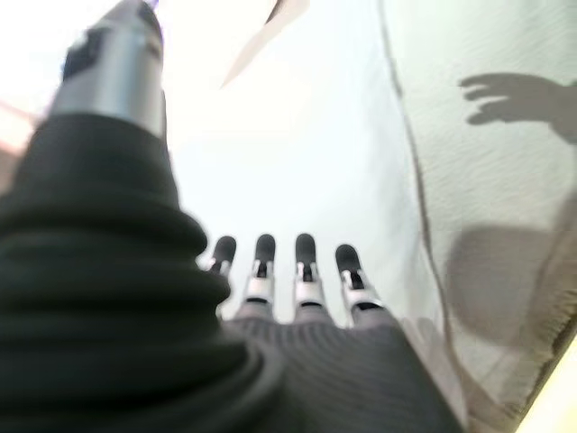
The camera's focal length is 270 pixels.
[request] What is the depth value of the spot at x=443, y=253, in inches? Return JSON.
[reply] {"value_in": 13.7}
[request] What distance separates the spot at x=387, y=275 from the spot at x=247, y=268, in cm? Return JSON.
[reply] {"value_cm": 22.6}
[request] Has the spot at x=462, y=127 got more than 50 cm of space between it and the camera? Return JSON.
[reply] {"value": false}
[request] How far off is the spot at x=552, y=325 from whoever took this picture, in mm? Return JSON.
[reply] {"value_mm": 338}
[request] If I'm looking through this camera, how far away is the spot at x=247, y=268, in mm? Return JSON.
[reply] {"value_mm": 468}
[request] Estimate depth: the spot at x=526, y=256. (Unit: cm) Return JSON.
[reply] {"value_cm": 32.2}
